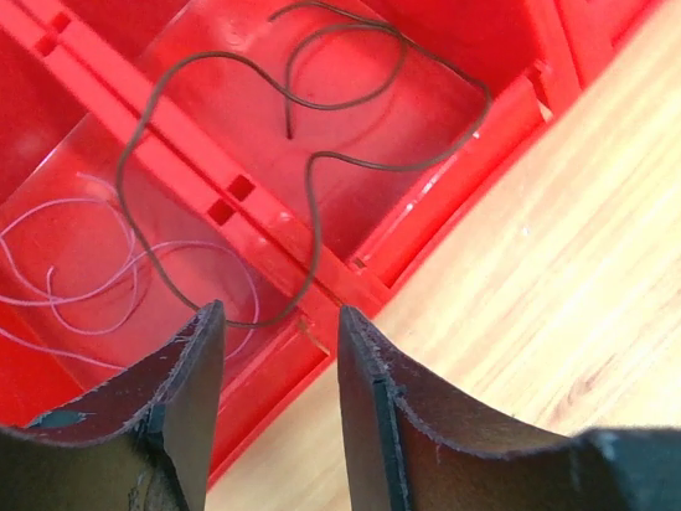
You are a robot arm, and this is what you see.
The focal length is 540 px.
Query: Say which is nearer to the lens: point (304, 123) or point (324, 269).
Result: It's point (324, 269).
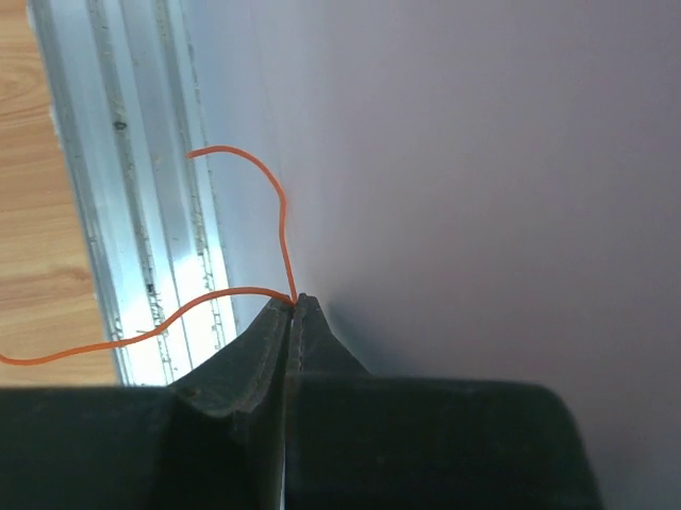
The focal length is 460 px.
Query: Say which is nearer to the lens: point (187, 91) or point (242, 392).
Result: It's point (242, 392).
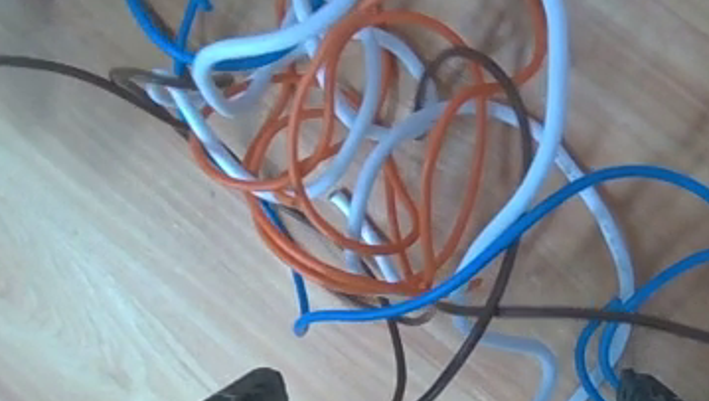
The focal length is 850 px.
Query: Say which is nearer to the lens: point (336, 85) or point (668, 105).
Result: It's point (668, 105).
